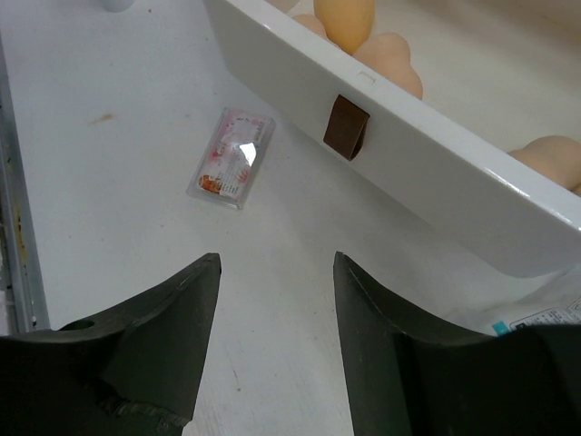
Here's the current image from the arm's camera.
Prompt: The brown tab handle at (348, 122) within 40 mm of the fingers' ends?
Response: no

Prompt: Along the gripper's pointing direction, how far is the fingertip plane from the top drawer at (497, 65)? (Unit: mm) A rough figure will do. Reply in plain English.
Response: The fingertips would draw even with the top drawer at (497, 65) after a forward move of 154 mm.

Prompt: How far left or right should I steer the arm to line up with the top drawer at (497, 65)? (Unit: mm) A rough figure will do. Reply in plain English.
Response: The left/right displacement of the top drawer at (497, 65) relative to the tool tip is 146 mm to the right.

